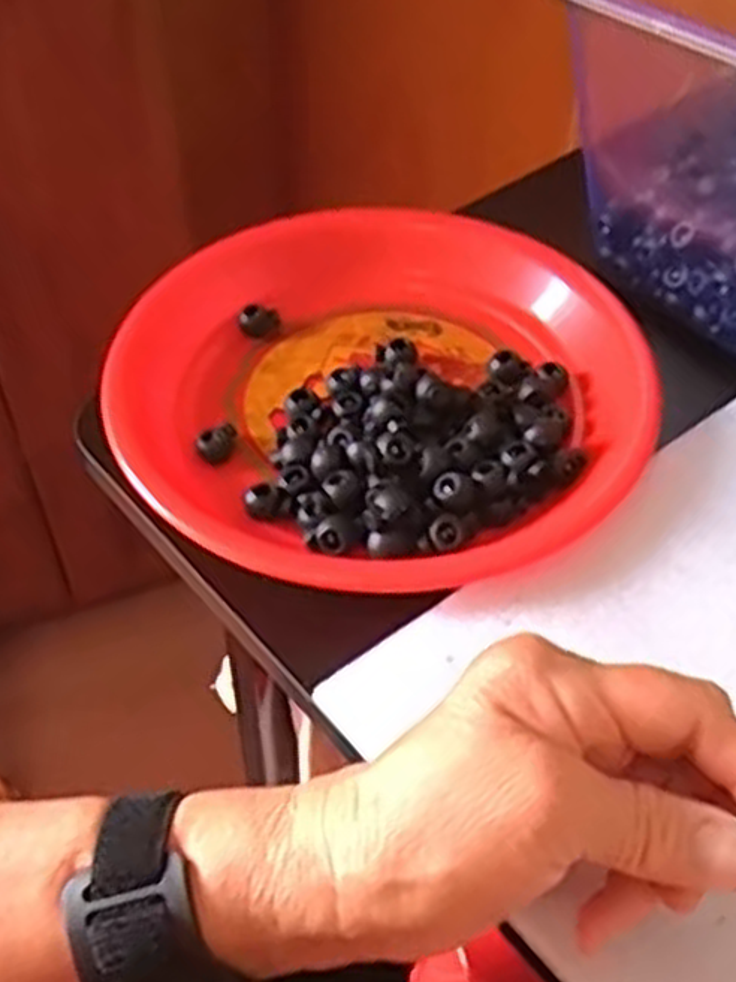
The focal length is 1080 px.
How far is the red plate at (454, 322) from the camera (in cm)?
47.0
